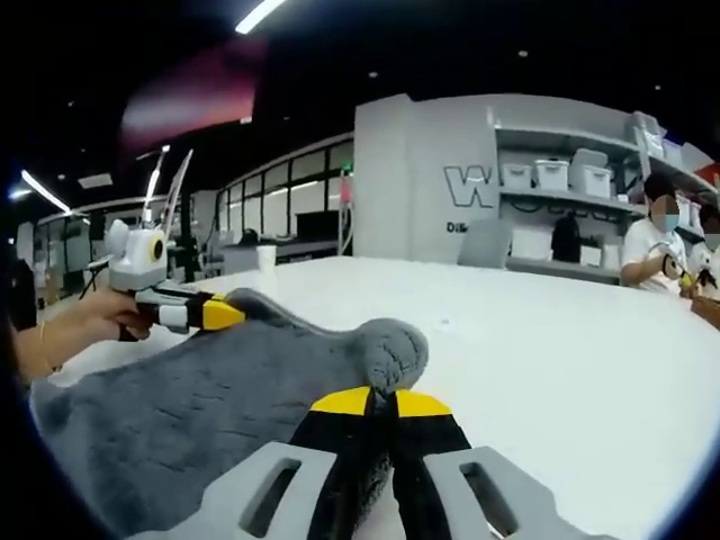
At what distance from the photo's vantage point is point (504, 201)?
2.148 m

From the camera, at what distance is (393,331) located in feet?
0.488

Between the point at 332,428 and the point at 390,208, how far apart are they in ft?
8.731

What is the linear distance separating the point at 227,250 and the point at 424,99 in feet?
9.903

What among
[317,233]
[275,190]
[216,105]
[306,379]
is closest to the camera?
[306,379]

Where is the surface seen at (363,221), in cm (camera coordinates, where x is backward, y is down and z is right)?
(-277.0, -68.3, -10.5)

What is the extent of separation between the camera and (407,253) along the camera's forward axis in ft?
8.651

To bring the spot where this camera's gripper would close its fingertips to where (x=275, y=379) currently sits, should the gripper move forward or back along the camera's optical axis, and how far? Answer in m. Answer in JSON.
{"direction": "forward", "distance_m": 0.022}

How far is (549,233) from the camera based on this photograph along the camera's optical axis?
1707 mm

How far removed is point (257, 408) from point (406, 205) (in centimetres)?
257.7

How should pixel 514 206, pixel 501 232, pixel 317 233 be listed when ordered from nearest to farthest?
pixel 501 232 < pixel 514 206 < pixel 317 233

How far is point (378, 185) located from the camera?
8.555ft

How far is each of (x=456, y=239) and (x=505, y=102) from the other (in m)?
1.818

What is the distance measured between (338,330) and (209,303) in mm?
174

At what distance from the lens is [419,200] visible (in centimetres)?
263.0

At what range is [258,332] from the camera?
20.1 centimetres

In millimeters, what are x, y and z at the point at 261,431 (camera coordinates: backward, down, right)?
(-104, 87, -63)

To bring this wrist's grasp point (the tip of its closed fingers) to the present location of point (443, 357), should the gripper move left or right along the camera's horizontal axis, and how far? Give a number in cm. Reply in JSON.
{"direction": "right", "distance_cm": 6.7}

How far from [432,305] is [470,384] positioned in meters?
0.236

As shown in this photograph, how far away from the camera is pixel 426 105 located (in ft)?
7.664

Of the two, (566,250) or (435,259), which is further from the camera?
(435,259)

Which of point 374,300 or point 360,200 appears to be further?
point 360,200

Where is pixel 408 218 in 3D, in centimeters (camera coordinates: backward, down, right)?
(-255.5, -66.0, 39.8)

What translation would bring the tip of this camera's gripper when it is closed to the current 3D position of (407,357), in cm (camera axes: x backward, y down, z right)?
(-0.5, -1.0, 0.9)

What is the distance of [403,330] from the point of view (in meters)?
0.150

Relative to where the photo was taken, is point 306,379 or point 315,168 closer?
point 306,379

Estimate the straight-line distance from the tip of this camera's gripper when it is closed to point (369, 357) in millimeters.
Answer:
17
